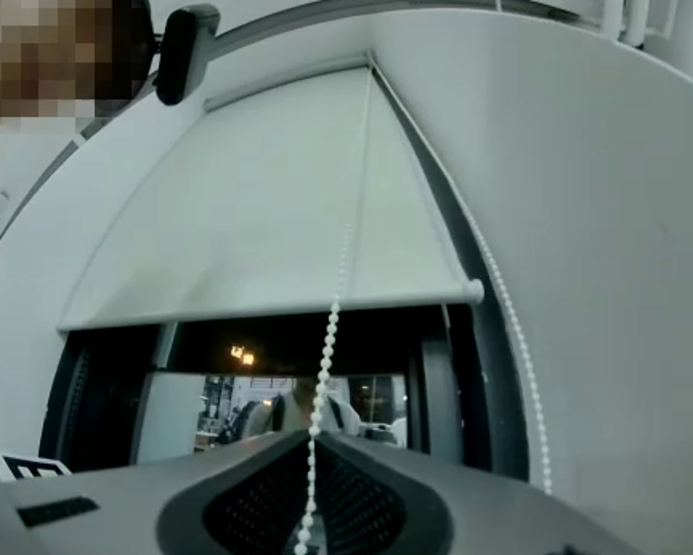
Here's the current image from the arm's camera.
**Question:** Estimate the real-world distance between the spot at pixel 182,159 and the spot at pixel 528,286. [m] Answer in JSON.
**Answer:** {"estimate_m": 0.828}

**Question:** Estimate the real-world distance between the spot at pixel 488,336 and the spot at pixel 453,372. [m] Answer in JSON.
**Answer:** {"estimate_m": 0.055}

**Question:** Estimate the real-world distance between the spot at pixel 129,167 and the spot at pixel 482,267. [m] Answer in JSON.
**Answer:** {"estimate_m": 0.883}

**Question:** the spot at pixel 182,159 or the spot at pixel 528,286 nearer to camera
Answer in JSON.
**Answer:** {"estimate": "spot at pixel 528,286"}

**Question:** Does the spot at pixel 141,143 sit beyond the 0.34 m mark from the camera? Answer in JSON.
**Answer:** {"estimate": true}

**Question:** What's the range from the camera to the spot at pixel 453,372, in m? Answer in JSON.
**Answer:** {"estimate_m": 0.241}

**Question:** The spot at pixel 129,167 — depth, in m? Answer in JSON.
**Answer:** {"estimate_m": 0.525}

